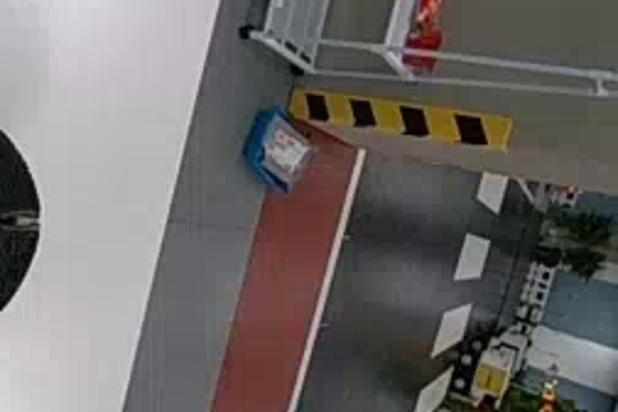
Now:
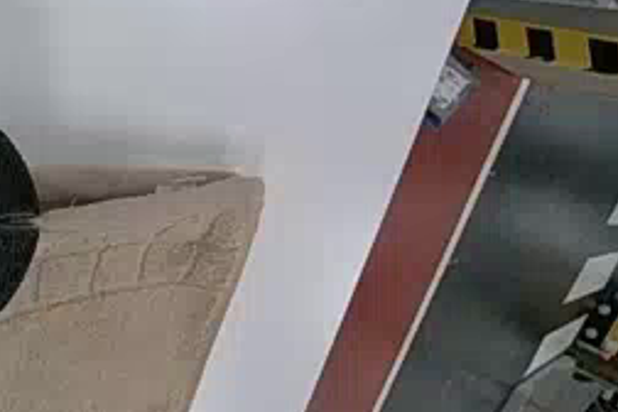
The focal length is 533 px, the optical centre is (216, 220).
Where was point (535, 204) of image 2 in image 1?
[389, 265]
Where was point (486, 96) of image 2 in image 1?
[328, 165]
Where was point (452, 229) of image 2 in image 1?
[317, 293]
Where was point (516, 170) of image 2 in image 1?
[366, 236]
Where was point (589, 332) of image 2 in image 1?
[458, 382]
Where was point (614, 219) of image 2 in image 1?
[458, 275]
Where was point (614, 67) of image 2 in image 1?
[422, 130]
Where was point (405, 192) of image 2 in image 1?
[267, 259]
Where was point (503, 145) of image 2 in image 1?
[352, 211]
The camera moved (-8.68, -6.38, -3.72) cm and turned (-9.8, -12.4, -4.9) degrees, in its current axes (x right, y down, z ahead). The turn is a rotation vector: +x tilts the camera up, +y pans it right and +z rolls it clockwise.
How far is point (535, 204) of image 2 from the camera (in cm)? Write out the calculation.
Match in image 1: (389, 265)
Lens distortion: small
Without the rotation = (389, 265) rotated by (9.8, 12.4, 4.9) degrees = (527, 195)
Disparity in y = 195 - 204 = -9 px, too small to triangulate
Depth ≈ 361.1 cm
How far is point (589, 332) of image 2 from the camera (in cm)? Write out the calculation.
Match in image 1: (458, 382)
Lens distortion: small
Without the rotation = (458, 382) rotated by (9.8, 12.4, 4.9) degrees = (587, 327)
Disparity in y = 327 - 332 = -5 px, too small to triangulate
Depth ≈ 735.5 cm
